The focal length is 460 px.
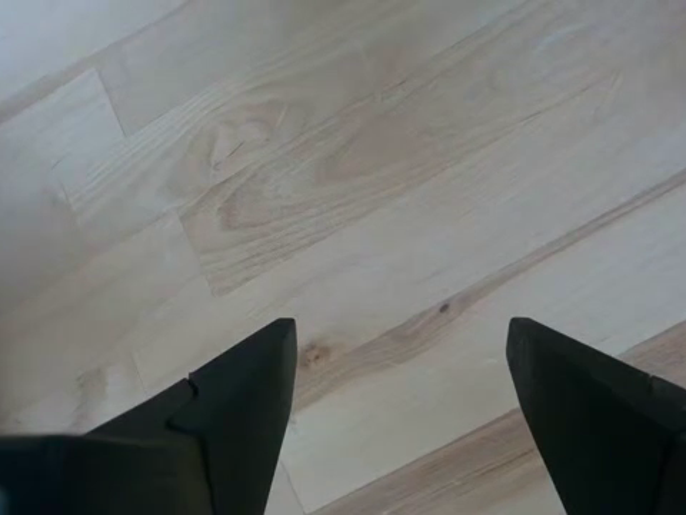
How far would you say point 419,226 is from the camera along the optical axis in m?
0.189

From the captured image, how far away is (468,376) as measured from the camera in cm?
17.4

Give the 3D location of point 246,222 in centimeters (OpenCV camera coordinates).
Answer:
(-4.2, -1.5, 20.7)

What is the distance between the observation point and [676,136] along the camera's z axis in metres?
0.170

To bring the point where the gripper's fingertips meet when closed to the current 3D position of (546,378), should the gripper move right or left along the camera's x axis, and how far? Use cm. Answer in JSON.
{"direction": "right", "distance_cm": 2.4}

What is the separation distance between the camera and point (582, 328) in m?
0.168

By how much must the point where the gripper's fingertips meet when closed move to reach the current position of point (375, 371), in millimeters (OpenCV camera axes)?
(-2, 25, 75)

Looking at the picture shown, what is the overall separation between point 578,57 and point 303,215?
0.131m

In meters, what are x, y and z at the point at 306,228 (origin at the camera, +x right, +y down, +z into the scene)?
(-0.015, -0.013, 0.200)

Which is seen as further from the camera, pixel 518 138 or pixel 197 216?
pixel 197 216

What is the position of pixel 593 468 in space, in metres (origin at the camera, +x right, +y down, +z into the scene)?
(0.041, 0.034, 0.072)

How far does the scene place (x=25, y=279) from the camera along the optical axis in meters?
0.230

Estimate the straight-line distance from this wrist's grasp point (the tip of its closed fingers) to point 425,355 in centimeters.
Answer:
7.5

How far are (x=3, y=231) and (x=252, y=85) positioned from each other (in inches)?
5.74

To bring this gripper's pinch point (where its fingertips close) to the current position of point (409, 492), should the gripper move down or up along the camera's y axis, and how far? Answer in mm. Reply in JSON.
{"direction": "down", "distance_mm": 69}

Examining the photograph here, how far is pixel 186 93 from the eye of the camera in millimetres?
226

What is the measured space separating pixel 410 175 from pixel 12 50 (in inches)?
9.04

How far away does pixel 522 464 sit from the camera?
0.165m

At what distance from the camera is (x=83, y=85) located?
9.50 inches

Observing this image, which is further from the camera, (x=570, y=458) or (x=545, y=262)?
(x=545, y=262)

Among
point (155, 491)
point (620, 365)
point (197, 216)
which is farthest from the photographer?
point (197, 216)

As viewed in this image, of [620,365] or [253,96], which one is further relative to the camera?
[253,96]

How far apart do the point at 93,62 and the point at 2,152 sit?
0.067 metres

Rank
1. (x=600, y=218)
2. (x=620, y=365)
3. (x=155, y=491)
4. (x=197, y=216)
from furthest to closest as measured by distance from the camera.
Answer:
(x=197, y=216)
(x=600, y=218)
(x=620, y=365)
(x=155, y=491)

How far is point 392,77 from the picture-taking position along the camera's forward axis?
0.202 meters

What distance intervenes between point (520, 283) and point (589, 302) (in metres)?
0.026

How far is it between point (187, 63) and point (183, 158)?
0.159 feet
